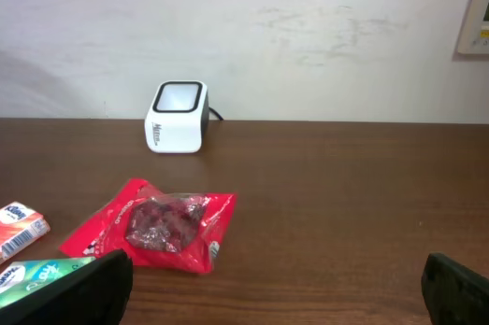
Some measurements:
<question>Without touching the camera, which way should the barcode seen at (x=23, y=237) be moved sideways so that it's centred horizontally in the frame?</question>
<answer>right</answer>
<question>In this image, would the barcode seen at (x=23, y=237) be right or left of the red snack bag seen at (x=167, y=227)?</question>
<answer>left</answer>
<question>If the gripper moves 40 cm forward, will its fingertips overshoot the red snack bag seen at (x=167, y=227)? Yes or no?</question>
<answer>yes</answer>
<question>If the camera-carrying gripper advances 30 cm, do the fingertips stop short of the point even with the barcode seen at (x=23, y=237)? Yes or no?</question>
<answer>no</answer>
